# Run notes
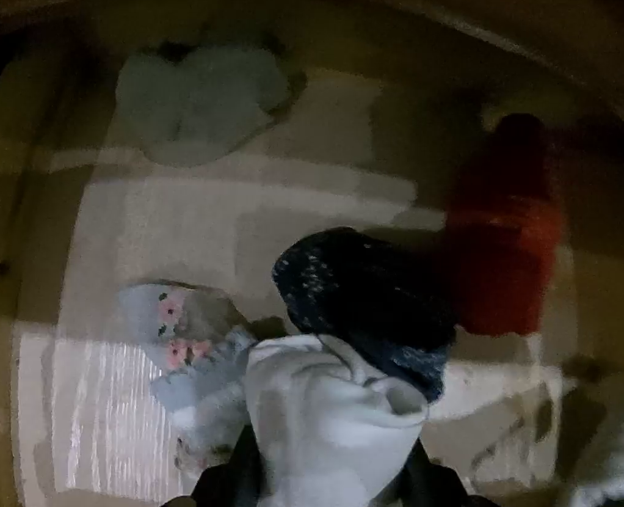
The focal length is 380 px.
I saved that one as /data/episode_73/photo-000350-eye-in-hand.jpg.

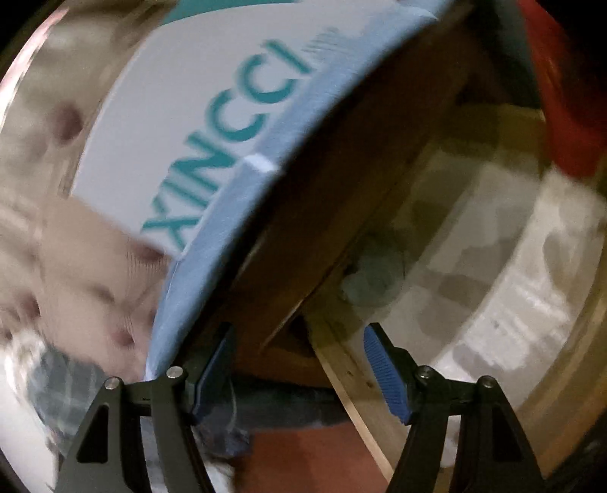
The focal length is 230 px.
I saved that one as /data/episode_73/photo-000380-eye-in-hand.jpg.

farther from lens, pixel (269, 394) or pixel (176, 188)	Pixel (269, 394).
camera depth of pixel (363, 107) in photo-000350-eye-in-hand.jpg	22 cm.
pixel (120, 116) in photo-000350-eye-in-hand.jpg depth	19 cm.
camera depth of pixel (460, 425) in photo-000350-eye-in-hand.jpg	17 cm.
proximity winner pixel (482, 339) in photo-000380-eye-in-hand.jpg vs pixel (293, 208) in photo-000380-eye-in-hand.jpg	Pixel (293, 208) in photo-000380-eye-in-hand.jpg.
